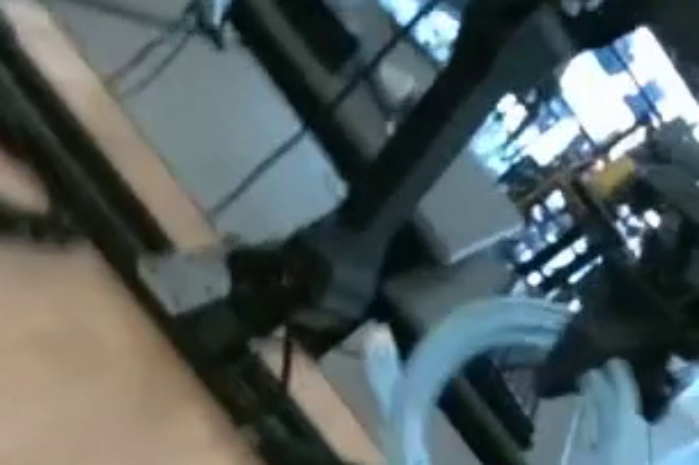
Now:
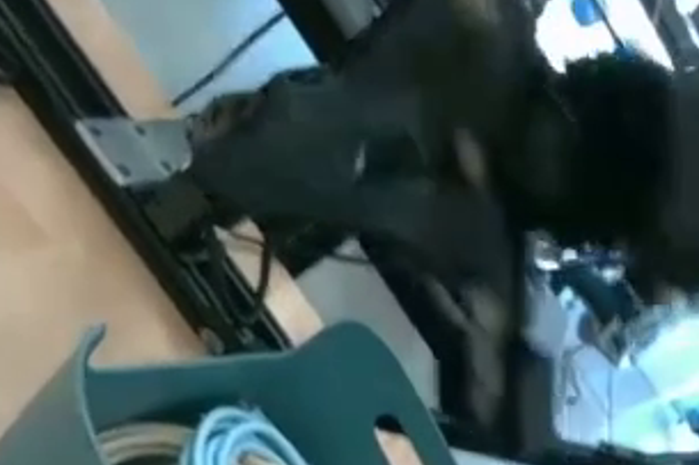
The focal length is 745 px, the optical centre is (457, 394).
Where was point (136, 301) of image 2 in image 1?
[190, 407]
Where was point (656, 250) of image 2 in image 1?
moved
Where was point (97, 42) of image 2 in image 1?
[154, 186]
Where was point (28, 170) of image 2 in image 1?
[103, 308]
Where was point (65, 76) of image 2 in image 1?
[130, 223]
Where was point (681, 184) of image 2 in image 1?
moved
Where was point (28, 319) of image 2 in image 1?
[107, 433]
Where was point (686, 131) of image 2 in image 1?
moved
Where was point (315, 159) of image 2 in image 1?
moved
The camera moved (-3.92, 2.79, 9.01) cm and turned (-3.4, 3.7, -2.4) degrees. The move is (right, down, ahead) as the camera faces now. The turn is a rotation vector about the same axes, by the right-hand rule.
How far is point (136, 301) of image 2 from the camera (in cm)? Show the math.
Match in image 1: (190, 407)
Lens distortion: small
Without the rotation = (190, 407) rotated by (3.4, -3.7, 2.4) degrees = (135, 350)
Parallax in y = 350 - 301 = 49 px
Pixels from centre = 350 - 394 = -44 px
Depth = (focal length * move down - pixels from centre * move ahead) / parallax = (745 * 2.79 - (-44) * 9.01) / 49 = (2078.55 - (-396.44)) / 49 = 2474.99 / 49 = 50.5 cm
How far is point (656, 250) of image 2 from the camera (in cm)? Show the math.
Match in image 1: it moved, so can't triangulate
Depth ~ 19.3 cm
